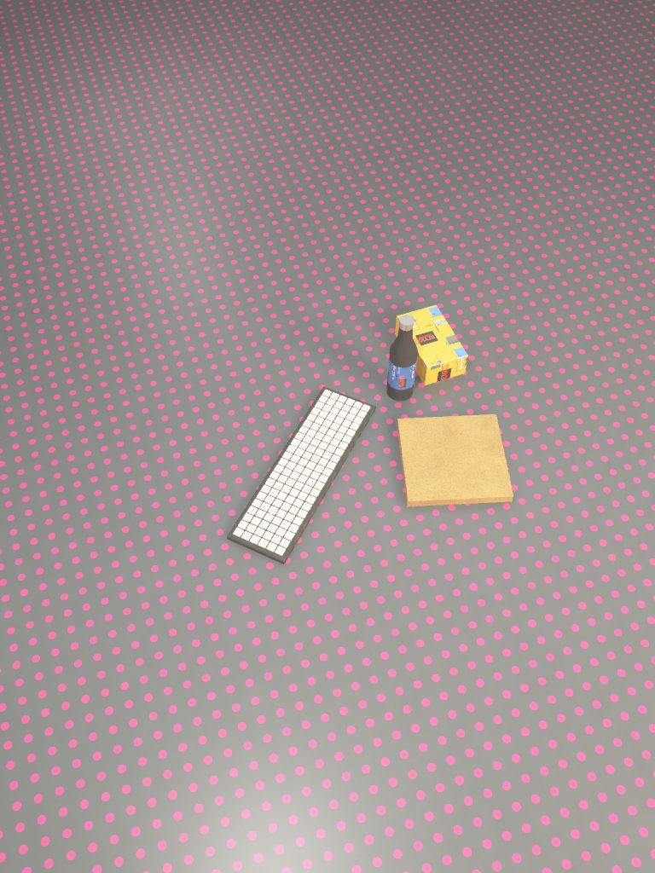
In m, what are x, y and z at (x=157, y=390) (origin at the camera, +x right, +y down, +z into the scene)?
(-0.386, -0.104, 2.036)

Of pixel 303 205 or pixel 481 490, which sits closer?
pixel 481 490

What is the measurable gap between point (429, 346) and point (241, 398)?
44.0 cm

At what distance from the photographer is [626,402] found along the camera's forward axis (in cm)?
201.1

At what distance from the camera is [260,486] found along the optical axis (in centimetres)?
186.5

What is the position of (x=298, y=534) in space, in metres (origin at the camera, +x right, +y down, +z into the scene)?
(-0.059, 0.197, 1.797)

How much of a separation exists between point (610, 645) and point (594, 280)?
975 millimetres

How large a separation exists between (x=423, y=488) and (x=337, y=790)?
621 mm

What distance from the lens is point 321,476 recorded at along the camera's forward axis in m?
1.875

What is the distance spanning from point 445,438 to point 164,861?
980 millimetres

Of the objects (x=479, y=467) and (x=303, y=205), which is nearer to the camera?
(x=479, y=467)

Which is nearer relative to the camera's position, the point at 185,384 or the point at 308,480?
the point at 308,480

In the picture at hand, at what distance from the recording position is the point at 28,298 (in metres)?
2.210

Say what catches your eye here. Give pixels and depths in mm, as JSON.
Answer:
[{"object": "keyboard", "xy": [301, 476], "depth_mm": 1877}, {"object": "bottle", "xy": [402, 361], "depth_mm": 1907}]

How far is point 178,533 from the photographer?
181.6cm

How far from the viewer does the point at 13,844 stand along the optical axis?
1.470 m

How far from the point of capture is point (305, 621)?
1702 millimetres

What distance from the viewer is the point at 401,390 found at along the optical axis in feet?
6.516
